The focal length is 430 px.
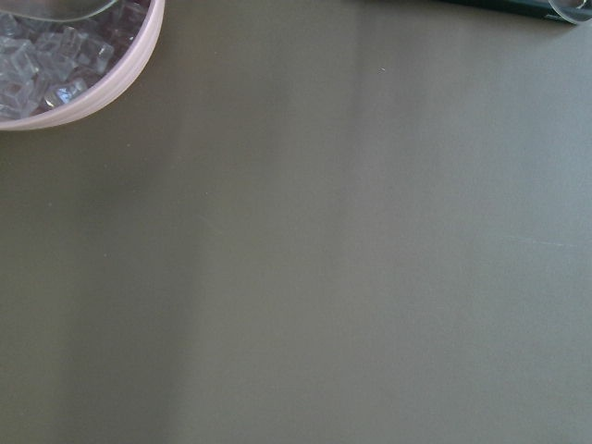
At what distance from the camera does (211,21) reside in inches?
13.48

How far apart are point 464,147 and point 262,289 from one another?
204 millimetres

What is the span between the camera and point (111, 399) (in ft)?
1.096

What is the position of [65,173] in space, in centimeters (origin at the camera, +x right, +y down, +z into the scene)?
(-18.1, -3.7, 33.4)

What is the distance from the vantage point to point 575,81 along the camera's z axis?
361 millimetres

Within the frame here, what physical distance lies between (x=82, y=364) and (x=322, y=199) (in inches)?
9.00

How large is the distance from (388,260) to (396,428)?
137mm

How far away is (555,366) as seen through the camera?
35.8 centimetres

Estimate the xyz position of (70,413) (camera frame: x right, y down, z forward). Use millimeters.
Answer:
(-176, 150, 332)

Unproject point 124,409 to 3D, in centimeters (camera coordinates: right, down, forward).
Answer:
(-13.5, 14.8, 33.5)

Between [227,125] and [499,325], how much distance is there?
10.90 inches

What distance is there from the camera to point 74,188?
0.334 m

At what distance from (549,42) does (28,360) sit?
0.497 m

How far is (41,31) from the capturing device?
29.8 cm

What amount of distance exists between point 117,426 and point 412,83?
0.362 metres

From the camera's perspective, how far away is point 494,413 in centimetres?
35.3

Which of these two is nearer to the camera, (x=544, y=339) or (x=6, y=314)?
(x=6, y=314)

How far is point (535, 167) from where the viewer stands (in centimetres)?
35.8

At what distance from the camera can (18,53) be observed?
0.974 feet
